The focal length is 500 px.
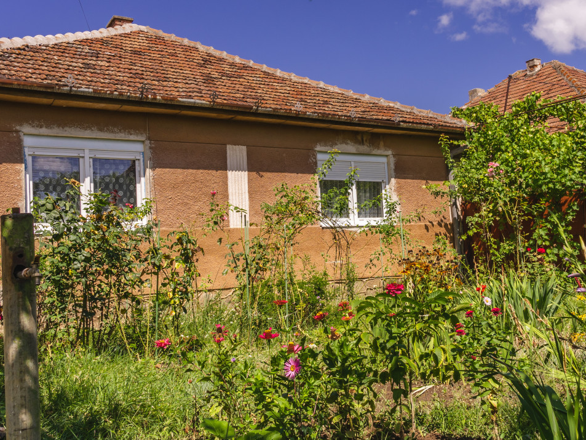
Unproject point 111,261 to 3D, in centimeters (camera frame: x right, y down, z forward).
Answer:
(-167, 38, 471)

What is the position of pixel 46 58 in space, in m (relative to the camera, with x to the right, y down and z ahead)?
(-3.42, -2.25, 7.14)

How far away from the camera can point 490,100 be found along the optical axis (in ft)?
45.8

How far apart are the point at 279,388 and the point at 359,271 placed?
18.1 feet

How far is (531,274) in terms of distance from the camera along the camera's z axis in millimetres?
6812

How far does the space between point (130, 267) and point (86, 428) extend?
1.86 m

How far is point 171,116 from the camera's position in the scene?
23.3 feet

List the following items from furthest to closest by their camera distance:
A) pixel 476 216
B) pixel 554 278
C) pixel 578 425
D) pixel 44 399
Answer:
pixel 476 216
pixel 554 278
pixel 44 399
pixel 578 425

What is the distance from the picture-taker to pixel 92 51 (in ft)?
25.9

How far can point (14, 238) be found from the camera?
2.00 m

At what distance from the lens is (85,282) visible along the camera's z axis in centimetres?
456

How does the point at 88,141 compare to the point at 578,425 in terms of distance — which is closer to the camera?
the point at 578,425

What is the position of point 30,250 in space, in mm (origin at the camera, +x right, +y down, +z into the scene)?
(-1039, 120, 2038)

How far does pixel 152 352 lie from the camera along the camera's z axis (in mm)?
4755

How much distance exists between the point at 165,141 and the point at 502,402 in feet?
18.0

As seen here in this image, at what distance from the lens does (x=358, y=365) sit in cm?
274

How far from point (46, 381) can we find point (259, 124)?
4.96 metres

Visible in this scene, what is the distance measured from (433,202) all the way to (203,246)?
4.38 metres

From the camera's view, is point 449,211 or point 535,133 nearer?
point 535,133

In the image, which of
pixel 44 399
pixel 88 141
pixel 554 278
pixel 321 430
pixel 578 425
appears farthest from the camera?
pixel 88 141

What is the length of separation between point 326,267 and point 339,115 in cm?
243

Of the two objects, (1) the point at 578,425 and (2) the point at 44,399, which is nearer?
(1) the point at 578,425

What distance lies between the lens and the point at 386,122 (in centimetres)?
826
